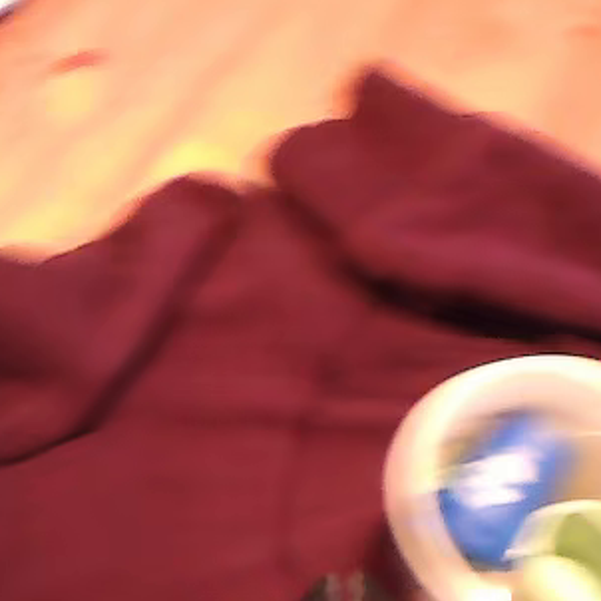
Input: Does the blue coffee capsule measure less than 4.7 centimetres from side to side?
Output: yes
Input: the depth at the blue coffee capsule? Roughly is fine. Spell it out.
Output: twenty-six centimetres
